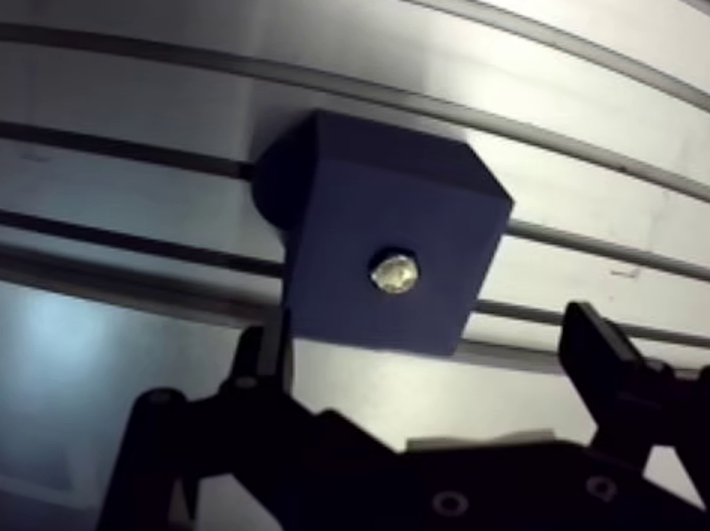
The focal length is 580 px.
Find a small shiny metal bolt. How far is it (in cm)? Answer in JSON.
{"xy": [394, 272], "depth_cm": 21.5}
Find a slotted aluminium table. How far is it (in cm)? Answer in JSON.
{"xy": [71, 59], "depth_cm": 23.7}
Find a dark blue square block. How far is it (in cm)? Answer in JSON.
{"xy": [356, 207], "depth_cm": 20.4}
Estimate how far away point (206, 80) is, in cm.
24.7
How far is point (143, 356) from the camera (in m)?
0.305
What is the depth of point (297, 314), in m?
0.225
